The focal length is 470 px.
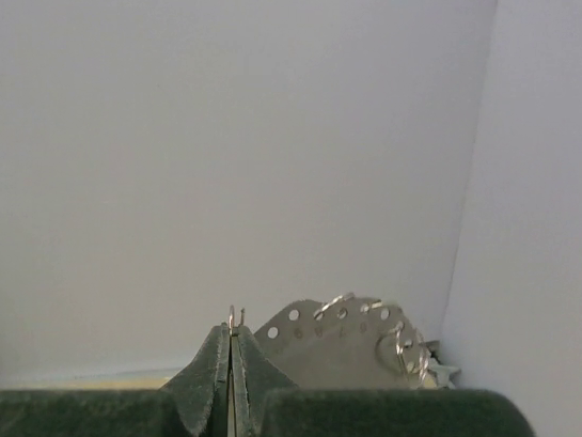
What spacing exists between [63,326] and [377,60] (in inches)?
23.50

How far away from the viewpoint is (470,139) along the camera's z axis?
69.3cm

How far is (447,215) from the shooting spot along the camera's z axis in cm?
73.5

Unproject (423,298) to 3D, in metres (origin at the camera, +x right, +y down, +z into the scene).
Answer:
(0.215, 0.133, 0.789)

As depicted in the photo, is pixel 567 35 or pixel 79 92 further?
pixel 79 92

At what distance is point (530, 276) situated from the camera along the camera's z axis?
0.596 m

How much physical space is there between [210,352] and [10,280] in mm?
661

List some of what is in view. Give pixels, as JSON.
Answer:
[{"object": "toothed silver keyring", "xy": [331, 346]}]

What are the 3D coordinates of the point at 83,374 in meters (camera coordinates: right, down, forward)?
(-0.339, 0.255, 0.715)

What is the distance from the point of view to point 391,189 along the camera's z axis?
0.699 m

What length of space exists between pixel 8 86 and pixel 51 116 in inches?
2.42

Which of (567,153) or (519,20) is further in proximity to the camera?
(519,20)

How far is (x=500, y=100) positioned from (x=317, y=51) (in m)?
0.244

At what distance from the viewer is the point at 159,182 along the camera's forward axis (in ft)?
2.056

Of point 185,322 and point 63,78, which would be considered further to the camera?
point 185,322

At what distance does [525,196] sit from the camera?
0.598 m

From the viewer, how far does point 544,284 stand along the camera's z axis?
0.574 m

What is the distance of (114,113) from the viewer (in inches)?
22.87
